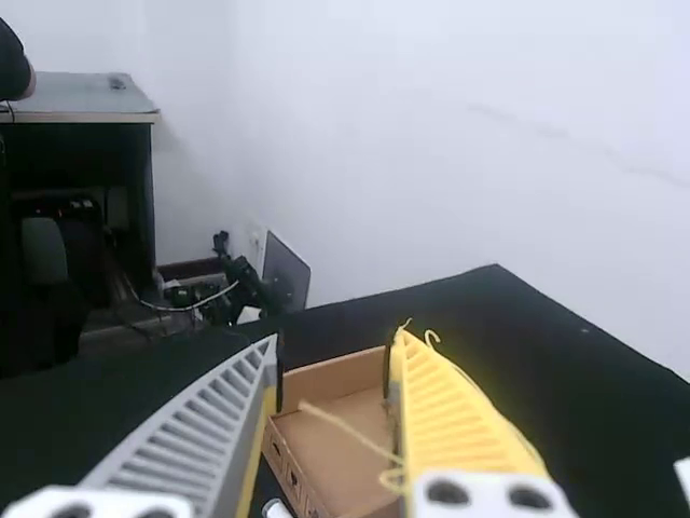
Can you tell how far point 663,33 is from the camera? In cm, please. Around 58 cm.
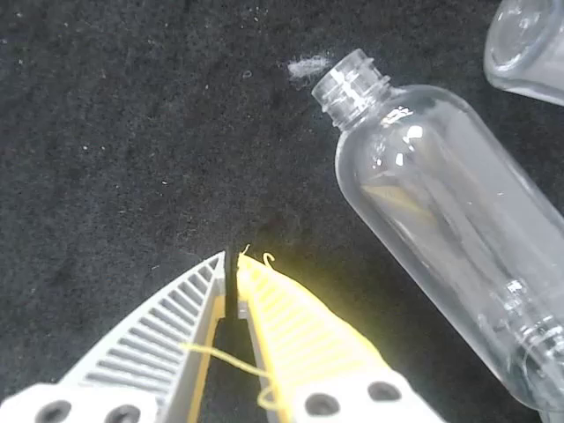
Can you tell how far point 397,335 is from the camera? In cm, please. Around 15 cm.
